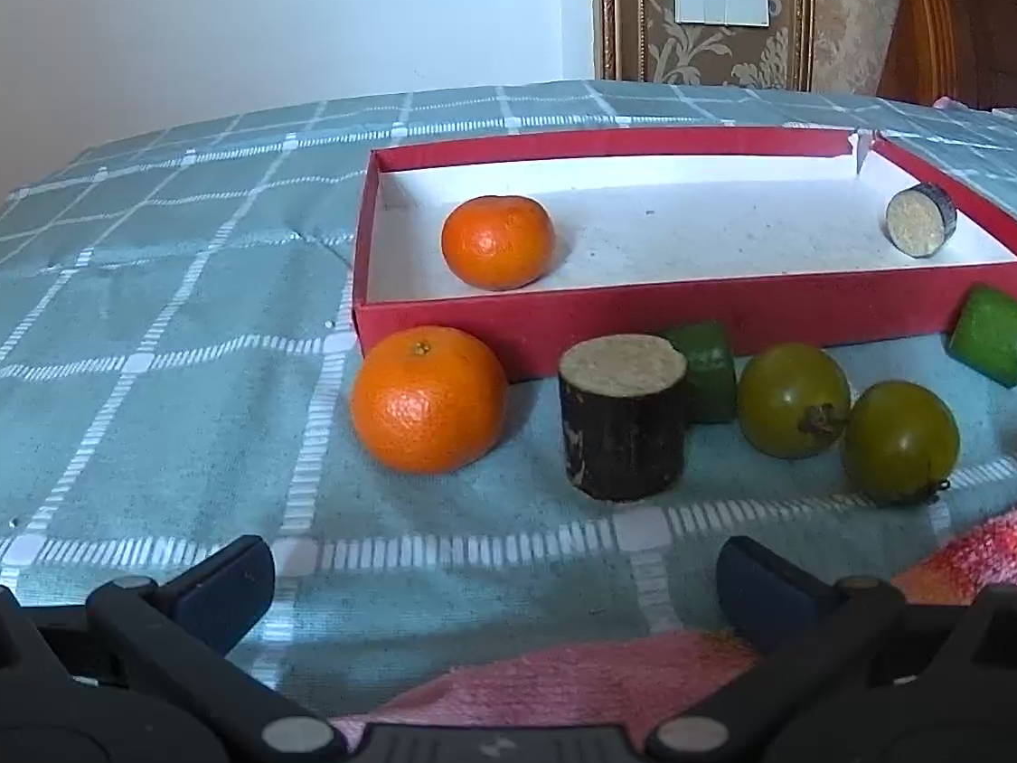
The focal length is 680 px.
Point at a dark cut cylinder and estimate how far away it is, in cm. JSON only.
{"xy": [622, 387], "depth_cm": 16.5}
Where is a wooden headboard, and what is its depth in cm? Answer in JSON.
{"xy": [993, 28], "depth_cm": 96.2}
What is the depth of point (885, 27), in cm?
101.1
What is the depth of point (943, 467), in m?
0.153
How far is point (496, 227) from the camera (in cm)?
25.9
